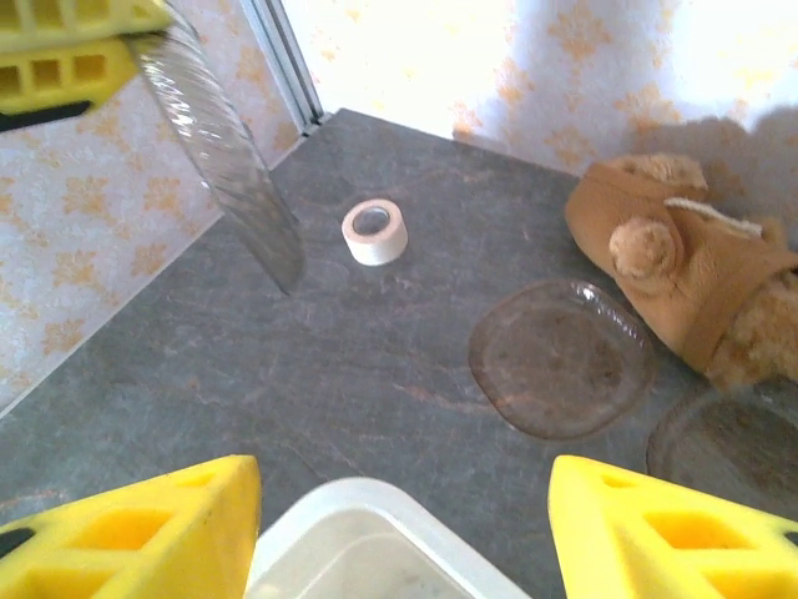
(1) After turning the printed photo 360 degrees, which side of the brown plush teddy bear @ x=707, y=277 is the white tape roll @ x=375, y=233 on, right or left?
Solution: Left
(2) To swap the places of the white tape roll @ x=375, y=233 and the brown plush teddy bear @ x=707, y=277, which way in the image must the brown plush teddy bear @ x=707, y=277 move, right or left?
Solution: Left
(3) If a flash went off at the camera, which object would its light reach first, the brown plush teddy bear @ x=707, y=277 or the white tape roll @ x=375, y=233?
Solution: The brown plush teddy bear
(4) Suppose someone stood far beyond both objects, looking straight back toward the camera. Which would be nearer to them, the white tape roll @ x=375, y=233 or the brown plush teddy bear @ x=707, y=277?
Solution: The white tape roll
